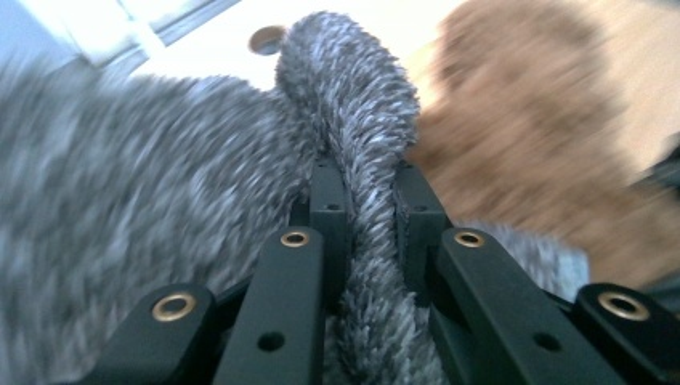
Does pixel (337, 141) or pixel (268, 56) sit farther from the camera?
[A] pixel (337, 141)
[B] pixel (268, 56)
B

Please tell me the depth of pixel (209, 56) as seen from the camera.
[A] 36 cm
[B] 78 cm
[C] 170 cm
A

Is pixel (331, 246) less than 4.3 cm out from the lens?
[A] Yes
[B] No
B

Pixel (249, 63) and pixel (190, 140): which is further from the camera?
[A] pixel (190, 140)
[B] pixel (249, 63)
B

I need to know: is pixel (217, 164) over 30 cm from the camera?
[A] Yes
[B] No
B

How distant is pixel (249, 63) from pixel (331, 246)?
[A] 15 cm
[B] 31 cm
B

